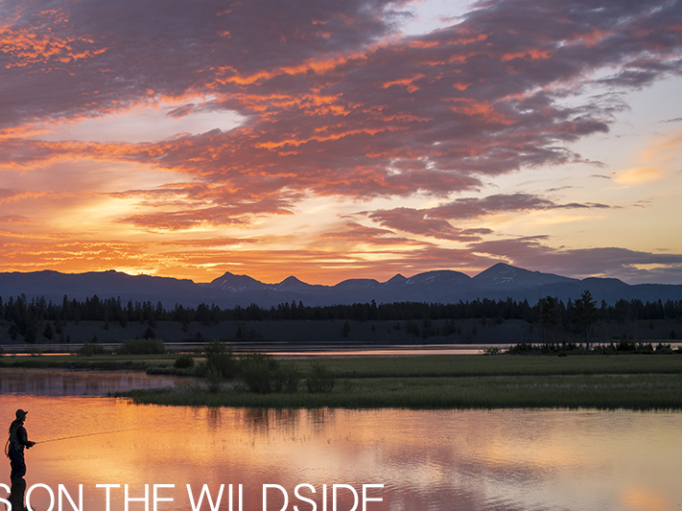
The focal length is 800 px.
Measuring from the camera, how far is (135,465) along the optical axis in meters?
27.6

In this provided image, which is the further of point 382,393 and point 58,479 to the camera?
point 382,393

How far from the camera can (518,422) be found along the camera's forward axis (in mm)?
40160

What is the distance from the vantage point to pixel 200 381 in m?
69.3

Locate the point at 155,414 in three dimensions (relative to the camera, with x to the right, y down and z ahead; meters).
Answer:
(-10.48, 9.02, 44.76)

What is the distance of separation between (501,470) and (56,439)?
19.0 metres

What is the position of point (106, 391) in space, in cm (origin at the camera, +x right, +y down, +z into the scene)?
(-1846, 1078, 6201)

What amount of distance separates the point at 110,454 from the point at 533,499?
15.8 metres

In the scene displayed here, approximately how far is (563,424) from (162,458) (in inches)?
794

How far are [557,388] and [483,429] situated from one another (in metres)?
20.4

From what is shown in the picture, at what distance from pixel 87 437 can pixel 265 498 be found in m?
15.5

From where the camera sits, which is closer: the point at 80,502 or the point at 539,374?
the point at 80,502

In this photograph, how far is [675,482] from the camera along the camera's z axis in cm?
2541

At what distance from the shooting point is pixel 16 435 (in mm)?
22425

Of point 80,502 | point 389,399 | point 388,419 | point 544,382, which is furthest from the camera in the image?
point 544,382

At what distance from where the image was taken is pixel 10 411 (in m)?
45.6

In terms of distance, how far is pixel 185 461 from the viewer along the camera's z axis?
28255 millimetres

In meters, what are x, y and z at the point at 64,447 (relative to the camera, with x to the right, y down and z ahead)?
(-11.20, 7.80, 31.85)

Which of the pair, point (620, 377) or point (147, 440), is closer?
point (147, 440)

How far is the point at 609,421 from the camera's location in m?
40.7

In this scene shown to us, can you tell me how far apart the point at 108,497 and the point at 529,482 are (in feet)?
40.7

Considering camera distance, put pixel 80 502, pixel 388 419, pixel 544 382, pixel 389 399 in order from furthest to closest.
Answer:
pixel 544 382, pixel 389 399, pixel 388 419, pixel 80 502

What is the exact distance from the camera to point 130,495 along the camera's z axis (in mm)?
22672
